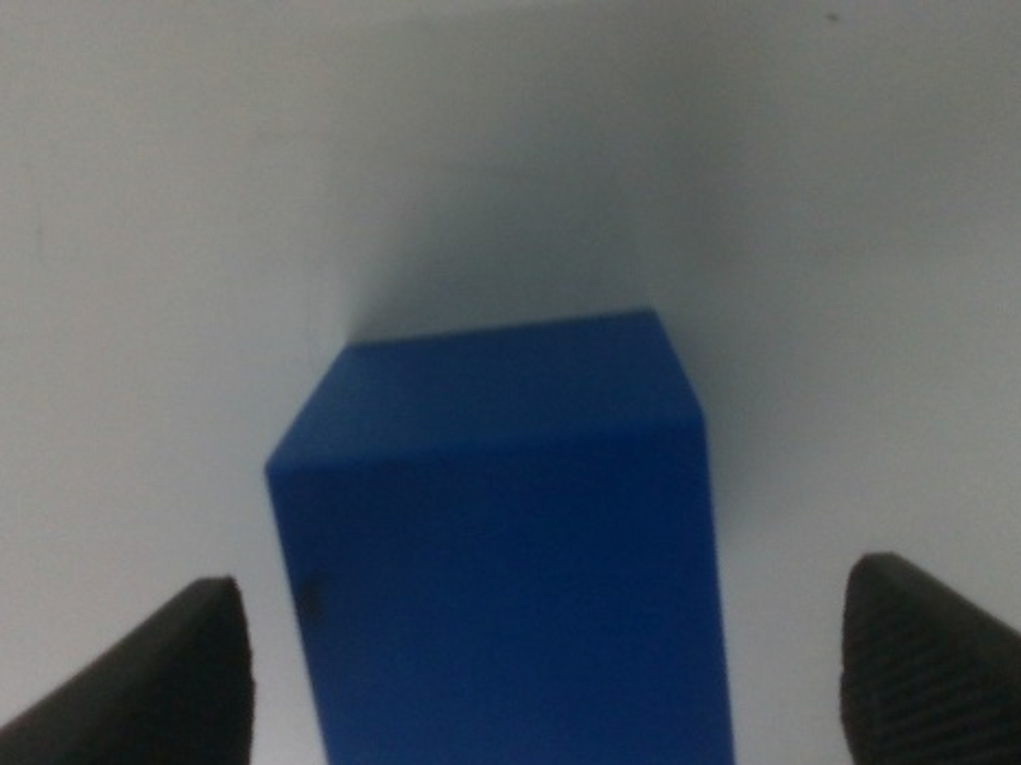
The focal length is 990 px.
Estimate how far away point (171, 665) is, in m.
0.10
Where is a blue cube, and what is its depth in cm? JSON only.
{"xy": [503, 545], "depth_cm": 12.1}
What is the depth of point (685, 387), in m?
0.13
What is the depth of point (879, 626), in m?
0.11
